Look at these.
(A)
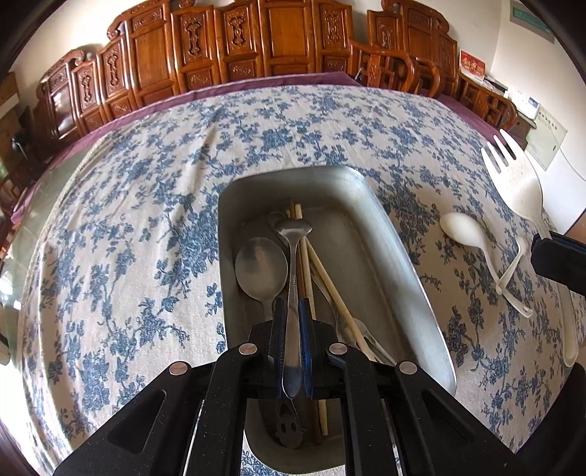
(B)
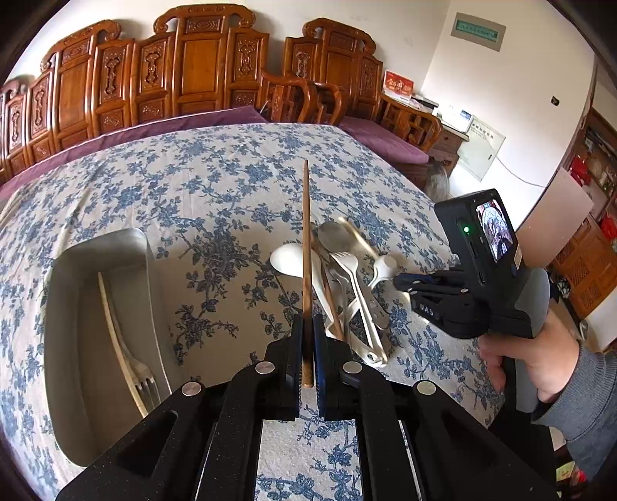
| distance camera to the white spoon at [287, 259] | 250 millimeters. |
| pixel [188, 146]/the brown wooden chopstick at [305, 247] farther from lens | Pixel [188, 146]. |
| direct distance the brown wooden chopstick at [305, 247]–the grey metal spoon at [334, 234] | 149 millimeters. |
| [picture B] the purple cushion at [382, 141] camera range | 965 millimeters. |
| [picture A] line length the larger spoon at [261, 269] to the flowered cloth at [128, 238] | 176 millimeters. |
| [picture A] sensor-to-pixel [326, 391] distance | 66 millimeters. |
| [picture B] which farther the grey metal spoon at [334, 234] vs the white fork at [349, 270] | The grey metal spoon. |
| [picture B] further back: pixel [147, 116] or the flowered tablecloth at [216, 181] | Pixel [147, 116]. |
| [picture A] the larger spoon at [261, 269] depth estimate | 178 millimeters. |
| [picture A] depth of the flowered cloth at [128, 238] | 215 millimeters. |
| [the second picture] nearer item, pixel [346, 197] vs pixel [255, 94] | Pixel [346, 197]. |
